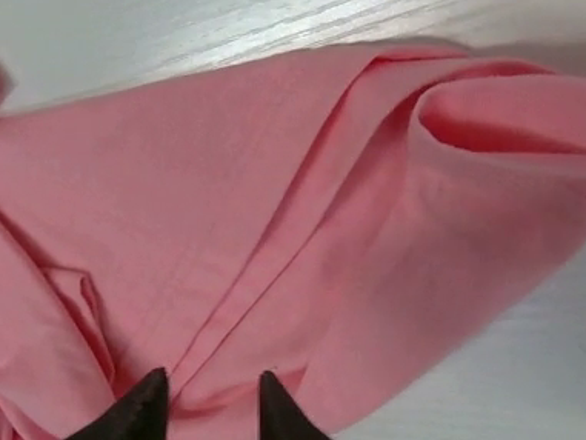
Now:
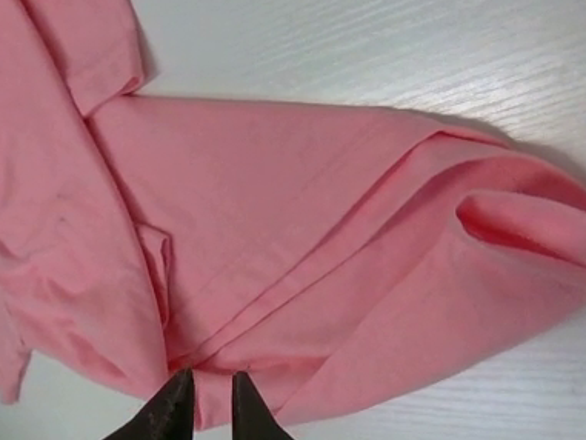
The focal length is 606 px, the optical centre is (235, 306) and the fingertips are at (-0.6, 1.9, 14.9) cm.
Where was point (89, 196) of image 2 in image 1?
out of view
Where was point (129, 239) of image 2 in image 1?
[41, 288]
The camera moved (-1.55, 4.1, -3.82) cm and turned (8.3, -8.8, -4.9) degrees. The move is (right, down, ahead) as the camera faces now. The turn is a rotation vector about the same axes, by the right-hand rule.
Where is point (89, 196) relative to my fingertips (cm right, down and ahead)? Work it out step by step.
Match in image 1: out of view, so can't triangulate
Estimated depth ≈ 33.4 cm
Right of the camera = (x - centre x) * depth / focal length = (89 - 235) * 33.4 / 606 = -8.0 cm
Down from the camera = (y - centre y) * depth / focal length = (196 - 306) * 33.4 / 606 = -6.1 cm
From the fingertips = (right, down, depth) - fingertips = (-8.0, -6.1, 33.4) - (-0.6, 1.9, 14.9) = (-7.4, -8.0, 18.5) cm
Would closing now pinch that exact spot? no
